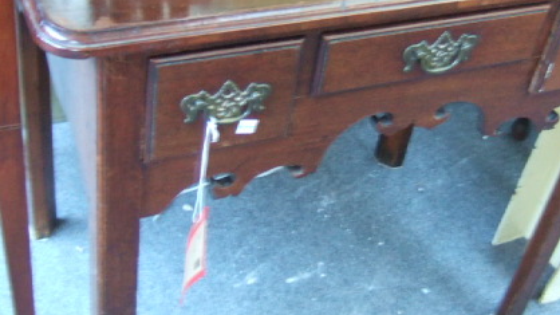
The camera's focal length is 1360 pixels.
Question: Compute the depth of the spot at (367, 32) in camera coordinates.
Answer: Close to 172.2 centimeters.

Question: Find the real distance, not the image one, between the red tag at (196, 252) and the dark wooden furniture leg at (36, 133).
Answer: roughly 58.1 centimeters

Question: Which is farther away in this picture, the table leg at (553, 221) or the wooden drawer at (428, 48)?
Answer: Farther: the table leg

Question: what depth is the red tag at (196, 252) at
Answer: The camera is 185.0 centimeters from the red tag at (196, 252).

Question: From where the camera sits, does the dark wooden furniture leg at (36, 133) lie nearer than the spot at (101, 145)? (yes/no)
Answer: No

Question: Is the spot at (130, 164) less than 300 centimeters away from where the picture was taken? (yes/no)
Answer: Yes

